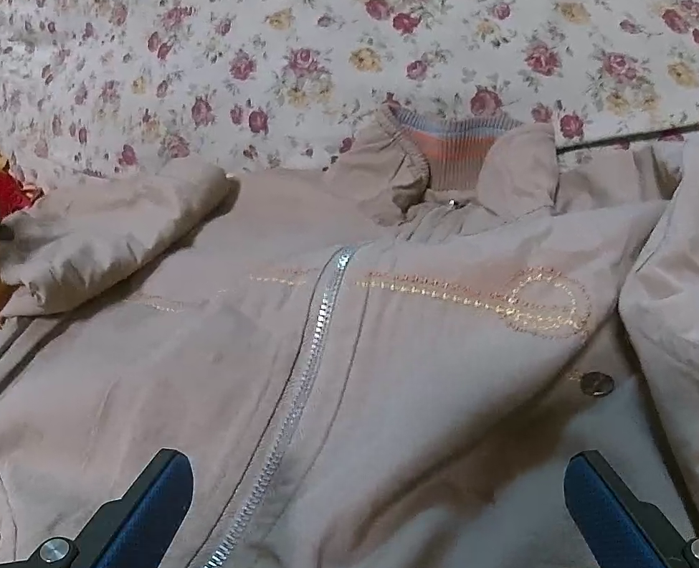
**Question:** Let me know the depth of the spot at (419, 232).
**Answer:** Around 0.27 metres.

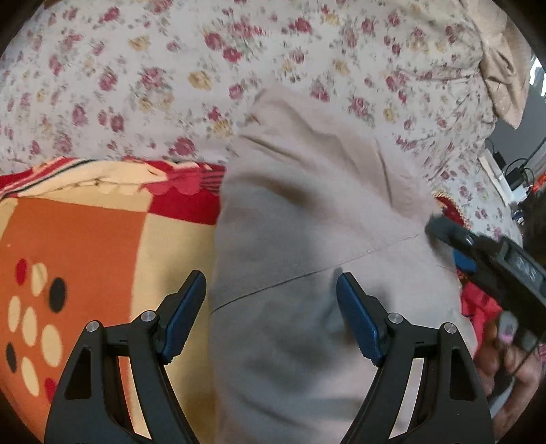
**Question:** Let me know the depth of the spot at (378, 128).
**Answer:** Around 0.25 metres.

